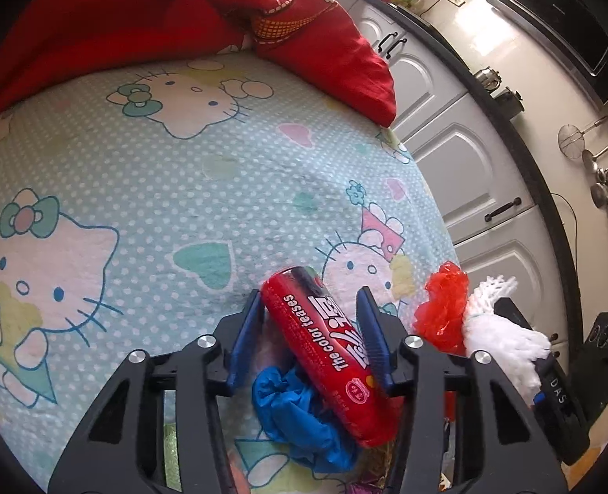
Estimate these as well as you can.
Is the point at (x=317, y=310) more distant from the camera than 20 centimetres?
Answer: no
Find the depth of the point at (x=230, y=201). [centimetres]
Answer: Close to 13.4 centimetres.
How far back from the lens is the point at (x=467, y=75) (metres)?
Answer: Roughly 0.464 metres.
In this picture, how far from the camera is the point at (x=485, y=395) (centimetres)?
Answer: Estimated at 4.7 centimetres.
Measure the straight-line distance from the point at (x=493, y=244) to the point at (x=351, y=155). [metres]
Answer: My estimate is 0.594 metres.
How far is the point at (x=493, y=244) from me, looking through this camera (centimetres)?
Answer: Its depth is about 53.4 centimetres.
